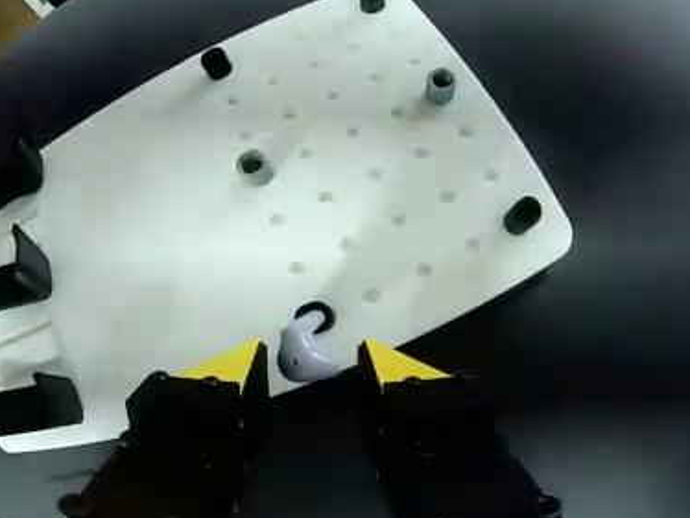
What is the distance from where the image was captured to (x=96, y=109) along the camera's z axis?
175mm

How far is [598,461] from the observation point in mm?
118

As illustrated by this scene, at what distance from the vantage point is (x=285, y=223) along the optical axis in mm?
143

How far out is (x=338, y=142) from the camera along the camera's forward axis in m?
0.15

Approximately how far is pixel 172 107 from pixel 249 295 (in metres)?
0.10

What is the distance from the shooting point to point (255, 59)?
0.525 ft

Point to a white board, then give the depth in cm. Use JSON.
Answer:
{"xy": [312, 183], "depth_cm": 14.5}

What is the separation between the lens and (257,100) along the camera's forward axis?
6.11 inches

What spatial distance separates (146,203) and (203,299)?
5.1 centimetres

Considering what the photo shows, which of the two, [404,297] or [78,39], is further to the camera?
[78,39]

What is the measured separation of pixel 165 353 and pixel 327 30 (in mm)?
158

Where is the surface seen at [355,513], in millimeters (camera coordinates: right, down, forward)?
(5, 98, 126)

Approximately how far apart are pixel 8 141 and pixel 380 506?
0.30m

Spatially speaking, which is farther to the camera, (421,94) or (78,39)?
(78,39)

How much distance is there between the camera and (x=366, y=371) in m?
0.10

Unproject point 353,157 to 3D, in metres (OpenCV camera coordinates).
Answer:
(0.003, -0.039, 0.146)

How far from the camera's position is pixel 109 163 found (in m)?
0.16
